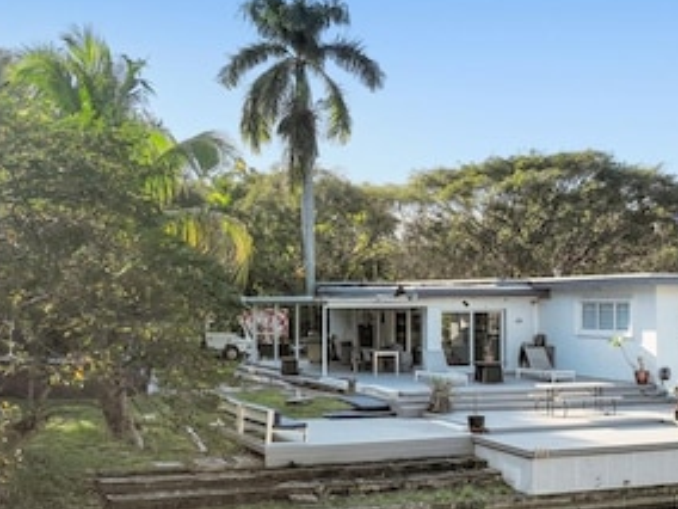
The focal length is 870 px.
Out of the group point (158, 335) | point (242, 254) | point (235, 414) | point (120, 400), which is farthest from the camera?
point (242, 254)

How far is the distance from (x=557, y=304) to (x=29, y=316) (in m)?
15.5

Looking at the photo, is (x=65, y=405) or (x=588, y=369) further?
(x=588, y=369)

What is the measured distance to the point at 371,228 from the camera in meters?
35.2

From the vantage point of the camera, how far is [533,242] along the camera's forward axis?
1330 inches

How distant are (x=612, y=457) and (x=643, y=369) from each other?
6633 millimetres

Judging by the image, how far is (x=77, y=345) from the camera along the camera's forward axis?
902cm

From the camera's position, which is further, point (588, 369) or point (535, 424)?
point (588, 369)

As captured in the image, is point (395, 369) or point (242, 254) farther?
point (395, 369)

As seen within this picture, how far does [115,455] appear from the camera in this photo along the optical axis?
12905mm

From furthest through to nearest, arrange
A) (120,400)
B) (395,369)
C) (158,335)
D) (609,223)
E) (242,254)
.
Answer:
(609,223) > (395,369) > (242,254) > (120,400) > (158,335)

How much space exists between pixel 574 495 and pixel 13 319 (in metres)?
8.29

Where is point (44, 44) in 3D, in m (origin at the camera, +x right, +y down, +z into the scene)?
(-5.90, -4.18, 17.44)

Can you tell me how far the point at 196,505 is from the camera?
37.2 ft

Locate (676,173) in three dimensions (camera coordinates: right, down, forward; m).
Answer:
(13.29, -3.15, 34.88)

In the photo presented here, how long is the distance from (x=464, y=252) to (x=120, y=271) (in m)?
26.7

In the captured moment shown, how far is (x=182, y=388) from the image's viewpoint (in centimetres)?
979

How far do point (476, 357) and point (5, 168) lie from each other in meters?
14.6

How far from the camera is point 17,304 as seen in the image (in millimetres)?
8741

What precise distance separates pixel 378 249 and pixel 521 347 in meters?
13.7

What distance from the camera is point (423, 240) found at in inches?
1383

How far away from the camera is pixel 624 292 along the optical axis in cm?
1965

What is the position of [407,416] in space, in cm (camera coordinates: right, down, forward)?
(127, 305, 1618)
